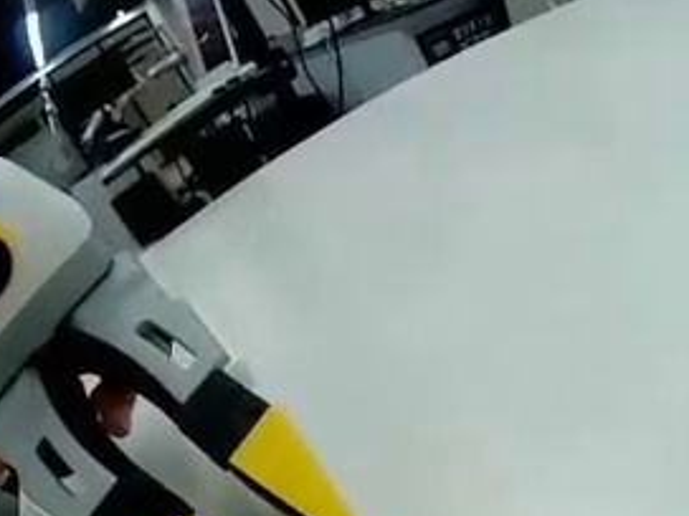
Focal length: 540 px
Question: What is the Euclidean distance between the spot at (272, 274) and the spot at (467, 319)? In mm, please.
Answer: roughly 176 mm

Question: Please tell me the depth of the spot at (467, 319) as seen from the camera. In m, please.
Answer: roughly 0.227 m

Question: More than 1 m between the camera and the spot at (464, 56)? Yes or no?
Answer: no

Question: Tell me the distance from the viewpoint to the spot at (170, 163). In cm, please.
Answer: roughly 399.1 cm

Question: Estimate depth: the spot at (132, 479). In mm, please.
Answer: roughly 138 mm

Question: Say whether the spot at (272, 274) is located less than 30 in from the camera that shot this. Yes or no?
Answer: yes

